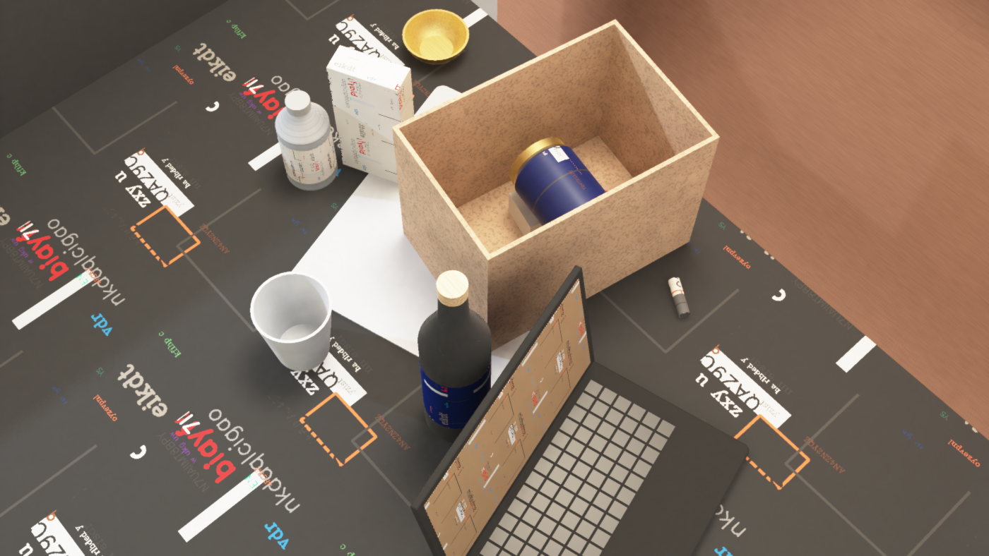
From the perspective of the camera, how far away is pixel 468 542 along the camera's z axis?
1.268 metres

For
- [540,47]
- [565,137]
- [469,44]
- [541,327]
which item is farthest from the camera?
[540,47]

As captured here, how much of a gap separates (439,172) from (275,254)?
0.777 feet

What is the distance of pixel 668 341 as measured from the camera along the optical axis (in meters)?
1.428

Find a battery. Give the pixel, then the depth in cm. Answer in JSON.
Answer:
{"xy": [679, 297], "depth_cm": 144.2}

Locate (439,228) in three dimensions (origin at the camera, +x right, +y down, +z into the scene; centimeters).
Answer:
(-6.2, -5.6, 133.4)

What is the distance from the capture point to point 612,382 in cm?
138.7

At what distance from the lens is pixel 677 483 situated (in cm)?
132.6

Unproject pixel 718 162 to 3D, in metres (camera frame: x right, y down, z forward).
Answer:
(0.375, -0.193, 1.982)

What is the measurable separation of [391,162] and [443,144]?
0.137 meters

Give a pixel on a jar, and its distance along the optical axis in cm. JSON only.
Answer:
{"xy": [552, 180], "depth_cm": 138.9}

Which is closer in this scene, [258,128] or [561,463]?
[561,463]

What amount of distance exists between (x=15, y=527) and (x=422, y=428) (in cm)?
45.9

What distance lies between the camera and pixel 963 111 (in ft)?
4.879

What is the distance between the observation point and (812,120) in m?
1.727

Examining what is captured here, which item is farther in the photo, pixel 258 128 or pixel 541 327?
pixel 258 128

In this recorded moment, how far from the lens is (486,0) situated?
288.6 centimetres

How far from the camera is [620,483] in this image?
4.349 feet

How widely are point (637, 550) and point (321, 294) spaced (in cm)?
45.5
